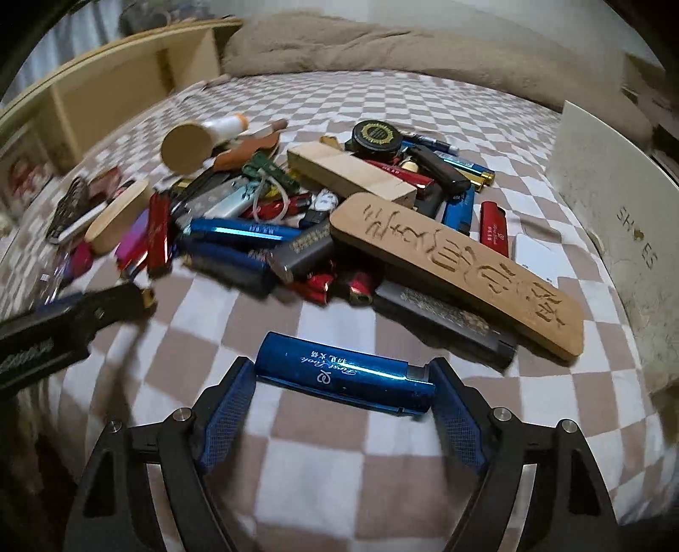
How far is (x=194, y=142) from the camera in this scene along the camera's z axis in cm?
23.2

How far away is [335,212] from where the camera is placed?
0.144 meters

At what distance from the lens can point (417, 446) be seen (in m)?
0.089

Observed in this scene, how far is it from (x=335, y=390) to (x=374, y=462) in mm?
35

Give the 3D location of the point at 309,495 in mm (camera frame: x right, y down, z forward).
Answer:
(-12, 78, 78)

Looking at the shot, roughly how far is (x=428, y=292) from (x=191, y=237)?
0.147 metres

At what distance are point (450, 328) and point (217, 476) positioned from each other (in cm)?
12.4

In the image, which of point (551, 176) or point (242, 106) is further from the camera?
point (242, 106)

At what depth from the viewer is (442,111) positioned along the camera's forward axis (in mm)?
364

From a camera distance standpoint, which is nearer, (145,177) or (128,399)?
(128,399)

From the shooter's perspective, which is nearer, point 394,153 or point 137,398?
point 137,398

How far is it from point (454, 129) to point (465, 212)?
0.230m

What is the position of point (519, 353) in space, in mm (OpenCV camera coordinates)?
(92, 32, 111)

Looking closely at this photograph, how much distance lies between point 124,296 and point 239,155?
6.50 inches

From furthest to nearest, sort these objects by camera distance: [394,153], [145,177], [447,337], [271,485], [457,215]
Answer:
1. [145,177]
2. [394,153]
3. [457,215]
4. [447,337]
5. [271,485]

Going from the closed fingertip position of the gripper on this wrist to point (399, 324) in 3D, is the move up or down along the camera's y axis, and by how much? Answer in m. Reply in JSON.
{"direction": "up", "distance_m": 0.021}

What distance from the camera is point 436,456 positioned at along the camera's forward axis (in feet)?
0.280

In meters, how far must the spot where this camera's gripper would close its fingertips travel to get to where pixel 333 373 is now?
0.027

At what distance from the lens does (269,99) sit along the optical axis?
44.5cm

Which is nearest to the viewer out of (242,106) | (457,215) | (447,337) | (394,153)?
(447,337)

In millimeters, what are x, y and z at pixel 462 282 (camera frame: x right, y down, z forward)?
(60, -5, 120)

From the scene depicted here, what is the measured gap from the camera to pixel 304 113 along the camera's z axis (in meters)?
0.370

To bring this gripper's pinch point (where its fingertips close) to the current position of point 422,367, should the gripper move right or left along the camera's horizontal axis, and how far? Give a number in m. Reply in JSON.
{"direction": "right", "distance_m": 0.033}

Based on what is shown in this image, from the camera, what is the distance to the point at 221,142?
0.274 meters

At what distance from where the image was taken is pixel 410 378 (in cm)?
9.8

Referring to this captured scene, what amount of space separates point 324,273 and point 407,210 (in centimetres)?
6.3

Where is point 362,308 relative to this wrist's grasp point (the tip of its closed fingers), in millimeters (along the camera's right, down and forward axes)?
(10, -28, 7)
